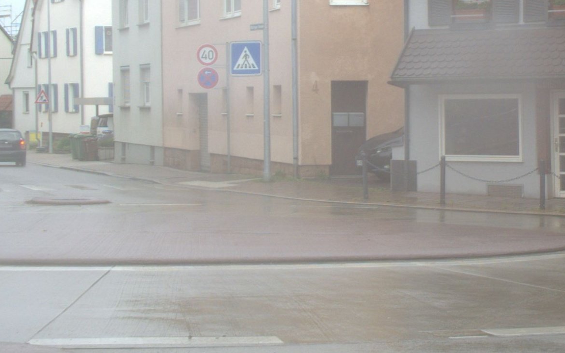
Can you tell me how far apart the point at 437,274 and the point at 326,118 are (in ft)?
78.6

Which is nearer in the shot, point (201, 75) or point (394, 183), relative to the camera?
point (394, 183)

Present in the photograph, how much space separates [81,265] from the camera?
48.6 ft

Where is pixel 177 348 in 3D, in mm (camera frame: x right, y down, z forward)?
(-656, 1062, 10309)

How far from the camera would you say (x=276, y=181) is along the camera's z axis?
4413 centimetres

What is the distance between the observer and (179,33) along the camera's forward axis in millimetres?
52440

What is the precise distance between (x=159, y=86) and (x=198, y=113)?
623 cm

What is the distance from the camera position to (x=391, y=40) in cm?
3871

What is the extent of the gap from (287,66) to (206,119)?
9.35m

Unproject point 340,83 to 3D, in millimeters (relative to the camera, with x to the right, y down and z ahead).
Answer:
(1554, -2474, 43878)

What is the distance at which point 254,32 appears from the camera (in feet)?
143

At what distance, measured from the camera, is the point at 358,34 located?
126ft

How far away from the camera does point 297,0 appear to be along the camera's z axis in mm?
39426

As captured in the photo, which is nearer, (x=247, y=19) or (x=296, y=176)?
(x=296, y=176)

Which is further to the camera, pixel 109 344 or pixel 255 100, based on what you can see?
pixel 255 100

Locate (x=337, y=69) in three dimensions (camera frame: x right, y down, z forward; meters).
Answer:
(1.48, -2.85, 43.92)

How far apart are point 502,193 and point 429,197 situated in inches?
55.4

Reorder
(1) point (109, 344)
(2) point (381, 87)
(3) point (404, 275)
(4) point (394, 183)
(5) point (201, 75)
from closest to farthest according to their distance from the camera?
(1) point (109, 344)
(3) point (404, 275)
(4) point (394, 183)
(2) point (381, 87)
(5) point (201, 75)

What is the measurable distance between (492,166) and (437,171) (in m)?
1.26

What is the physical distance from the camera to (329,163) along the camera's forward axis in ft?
126

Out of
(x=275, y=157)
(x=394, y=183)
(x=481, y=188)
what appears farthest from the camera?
(x=275, y=157)

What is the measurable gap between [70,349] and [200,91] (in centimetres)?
3956

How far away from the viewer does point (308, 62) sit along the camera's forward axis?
38.5 m
